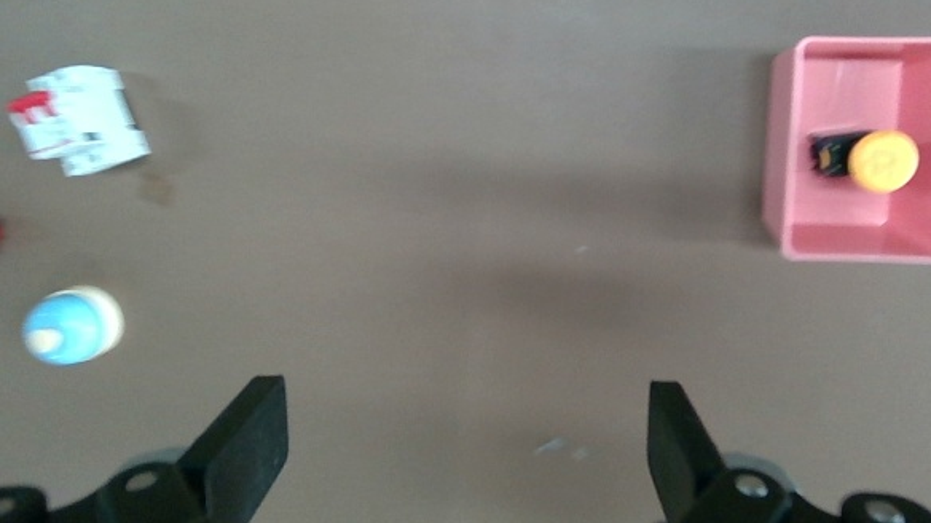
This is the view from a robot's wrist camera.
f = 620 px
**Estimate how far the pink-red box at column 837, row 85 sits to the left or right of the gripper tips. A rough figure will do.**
Right by 25 centimeters

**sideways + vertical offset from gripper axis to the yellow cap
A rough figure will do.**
Right by 24 centimeters, up by 4 centimeters

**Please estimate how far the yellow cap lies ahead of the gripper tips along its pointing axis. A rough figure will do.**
Around 22 centimeters

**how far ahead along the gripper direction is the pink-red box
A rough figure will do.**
Around 30 centimeters

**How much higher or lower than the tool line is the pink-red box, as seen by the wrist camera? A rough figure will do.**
Up by 9 centimeters

